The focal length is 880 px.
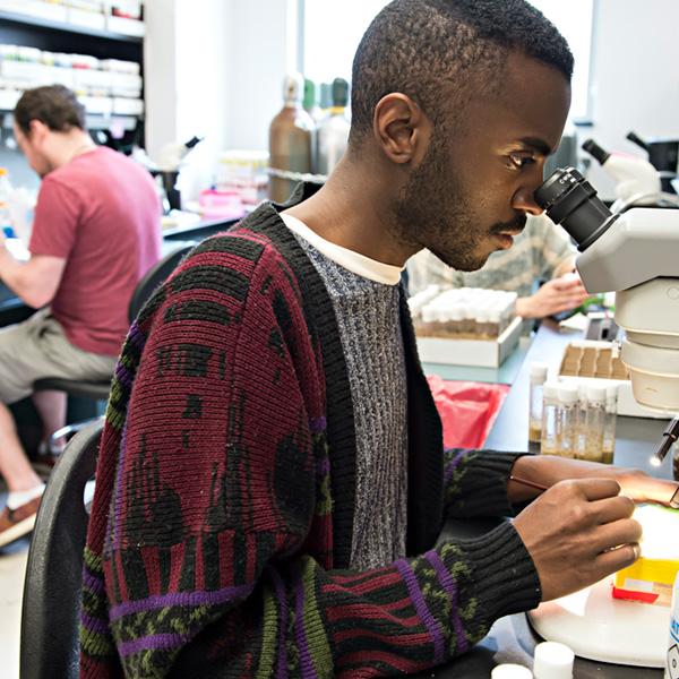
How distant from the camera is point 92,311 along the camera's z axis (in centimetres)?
279

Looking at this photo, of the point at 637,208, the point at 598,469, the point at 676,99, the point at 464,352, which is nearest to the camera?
the point at 637,208

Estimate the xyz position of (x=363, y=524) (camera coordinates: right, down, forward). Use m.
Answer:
(0.03, 0.20, 0.96)

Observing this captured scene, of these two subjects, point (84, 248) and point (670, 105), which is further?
point (670, 105)

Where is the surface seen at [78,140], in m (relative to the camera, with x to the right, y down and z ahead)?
(-0.86, -0.66, 2.90)

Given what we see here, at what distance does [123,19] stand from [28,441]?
7.67 feet

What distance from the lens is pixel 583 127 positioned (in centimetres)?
500

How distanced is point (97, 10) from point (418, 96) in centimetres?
384

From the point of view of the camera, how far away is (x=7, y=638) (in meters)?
2.20

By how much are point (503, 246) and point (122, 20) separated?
406 centimetres

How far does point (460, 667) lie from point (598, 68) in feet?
15.3

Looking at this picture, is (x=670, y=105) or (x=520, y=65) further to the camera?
(x=670, y=105)

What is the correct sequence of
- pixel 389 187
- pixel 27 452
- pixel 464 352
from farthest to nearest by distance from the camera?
pixel 27 452, pixel 464 352, pixel 389 187

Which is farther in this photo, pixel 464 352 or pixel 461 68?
pixel 464 352

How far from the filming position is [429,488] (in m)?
1.07

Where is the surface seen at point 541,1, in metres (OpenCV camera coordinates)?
(1.14, -1.91, 4.96)

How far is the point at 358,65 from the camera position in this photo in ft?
3.01

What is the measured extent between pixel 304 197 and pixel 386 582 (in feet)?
1.57

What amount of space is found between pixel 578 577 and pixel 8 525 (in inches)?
87.0

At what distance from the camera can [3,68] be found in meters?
3.57

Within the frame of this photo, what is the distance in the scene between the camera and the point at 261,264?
0.80 m

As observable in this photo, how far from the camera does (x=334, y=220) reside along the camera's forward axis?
0.93 meters

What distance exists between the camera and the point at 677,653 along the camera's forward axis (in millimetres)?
675
